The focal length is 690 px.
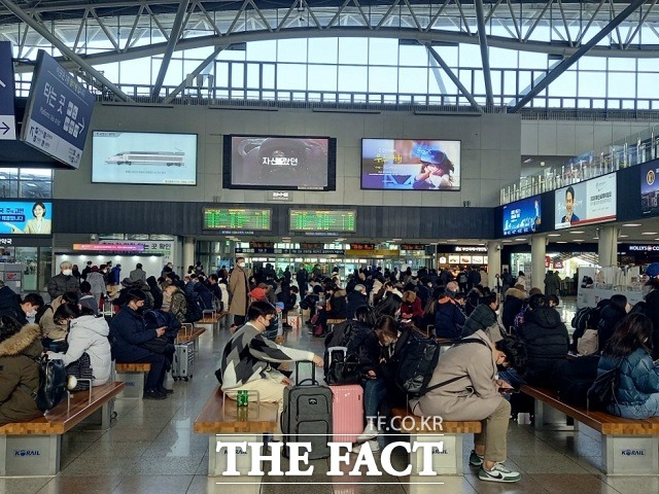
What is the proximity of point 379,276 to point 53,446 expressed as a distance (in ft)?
53.2

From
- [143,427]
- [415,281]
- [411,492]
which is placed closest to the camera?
[411,492]

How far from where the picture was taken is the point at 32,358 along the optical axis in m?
5.59

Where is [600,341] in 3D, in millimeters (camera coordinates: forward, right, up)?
(9383, 3700, -1285)

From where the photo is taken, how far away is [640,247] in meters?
32.2

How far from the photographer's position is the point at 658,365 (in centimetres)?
619

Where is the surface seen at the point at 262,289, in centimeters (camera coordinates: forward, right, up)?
(1251, -123, -78)

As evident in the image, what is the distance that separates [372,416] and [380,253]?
25976mm

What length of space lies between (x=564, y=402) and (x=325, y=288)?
12.0m

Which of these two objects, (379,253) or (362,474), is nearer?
(362,474)

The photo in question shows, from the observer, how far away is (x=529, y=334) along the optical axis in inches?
300

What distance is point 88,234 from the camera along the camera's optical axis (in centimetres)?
2855

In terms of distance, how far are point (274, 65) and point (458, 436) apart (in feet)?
107

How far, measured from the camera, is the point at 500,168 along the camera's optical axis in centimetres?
2944

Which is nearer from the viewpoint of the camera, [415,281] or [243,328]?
[243,328]

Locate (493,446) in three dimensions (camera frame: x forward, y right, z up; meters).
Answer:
(5.69, 1.36, -1.65)

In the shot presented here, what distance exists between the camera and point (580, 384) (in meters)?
6.43

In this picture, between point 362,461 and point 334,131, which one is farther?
point 334,131

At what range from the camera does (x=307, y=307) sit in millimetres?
21312

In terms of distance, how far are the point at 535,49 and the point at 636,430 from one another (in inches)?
1156

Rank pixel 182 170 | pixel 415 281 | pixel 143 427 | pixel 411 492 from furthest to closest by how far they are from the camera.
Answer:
pixel 182 170 → pixel 415 281 → pixel 143 427 → pixel 411 492

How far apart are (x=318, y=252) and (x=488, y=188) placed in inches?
338

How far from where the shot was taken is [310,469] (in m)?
5.91
